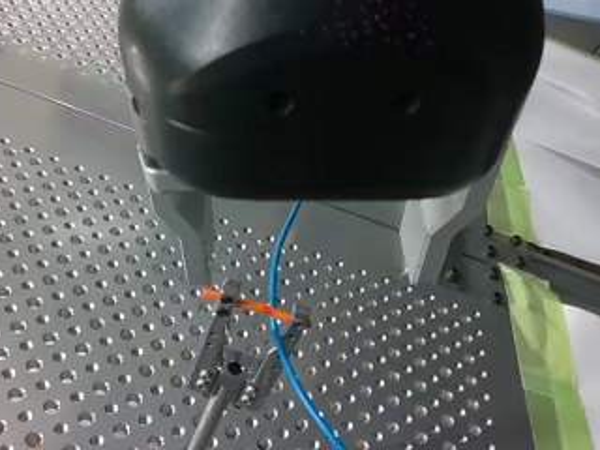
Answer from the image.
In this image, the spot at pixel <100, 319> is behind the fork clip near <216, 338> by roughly 150 mm.
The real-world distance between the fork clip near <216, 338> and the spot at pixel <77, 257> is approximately 215 mm.
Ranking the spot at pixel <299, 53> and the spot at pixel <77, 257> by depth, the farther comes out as the spot at pixel <77, 257>.
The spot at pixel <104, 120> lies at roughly 492 mm from the camera.
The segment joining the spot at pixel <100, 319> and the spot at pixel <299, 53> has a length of 319 mm.
